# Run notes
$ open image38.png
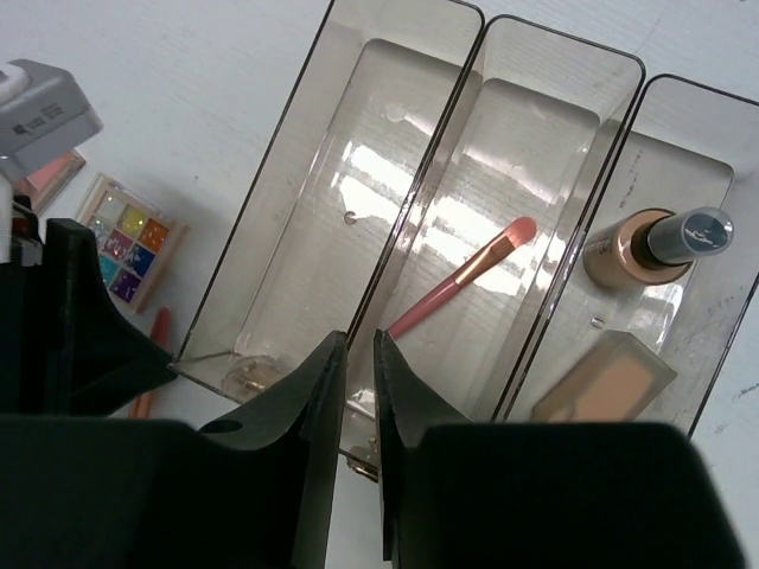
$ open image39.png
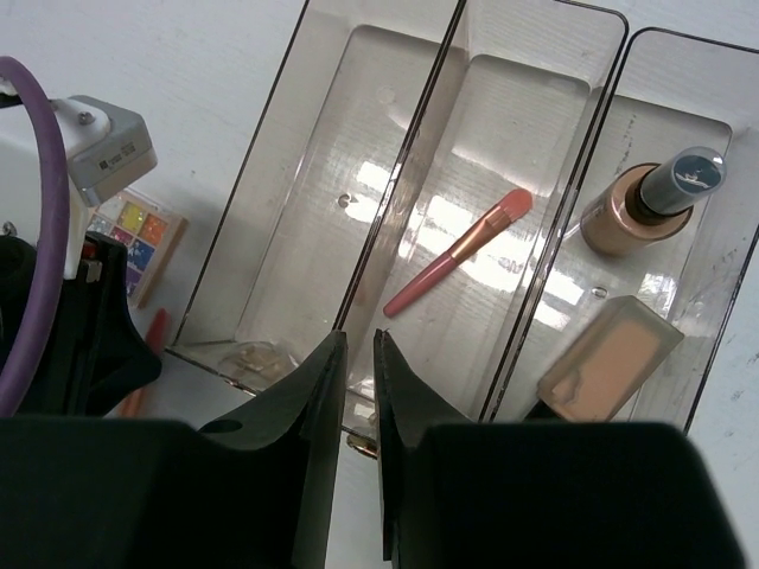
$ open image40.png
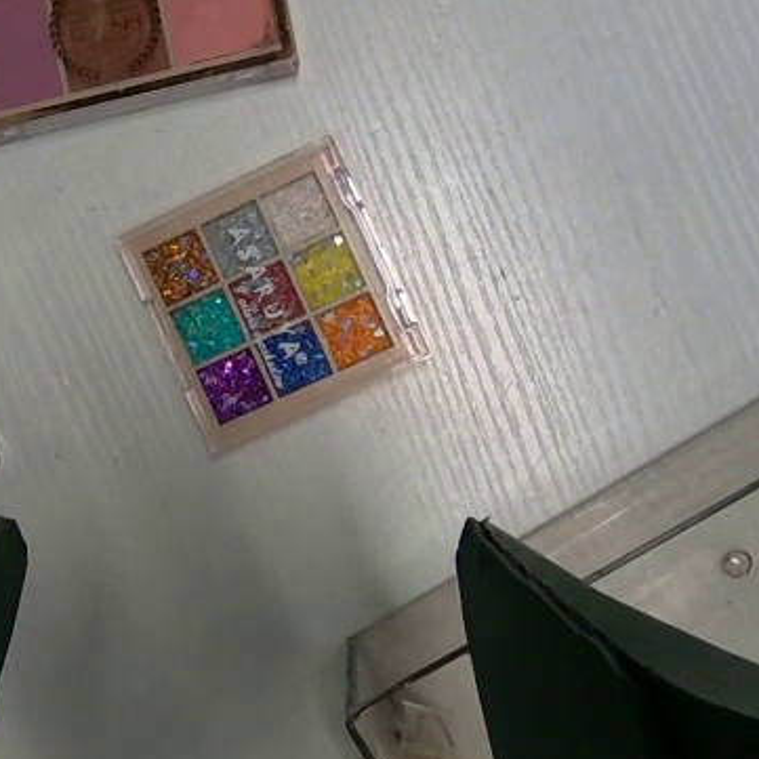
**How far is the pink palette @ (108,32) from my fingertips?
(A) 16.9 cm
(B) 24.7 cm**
(A) 16.9 cm

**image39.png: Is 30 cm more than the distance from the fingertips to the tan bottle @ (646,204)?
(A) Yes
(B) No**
(A) Yes

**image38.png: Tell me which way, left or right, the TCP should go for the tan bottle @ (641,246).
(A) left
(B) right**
(B) right

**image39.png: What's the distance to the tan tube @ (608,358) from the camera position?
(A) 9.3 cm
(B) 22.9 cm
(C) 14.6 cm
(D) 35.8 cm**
(B) 22.9 cm

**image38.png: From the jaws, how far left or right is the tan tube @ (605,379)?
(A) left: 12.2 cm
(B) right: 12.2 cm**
(B) right: 12.2 cm

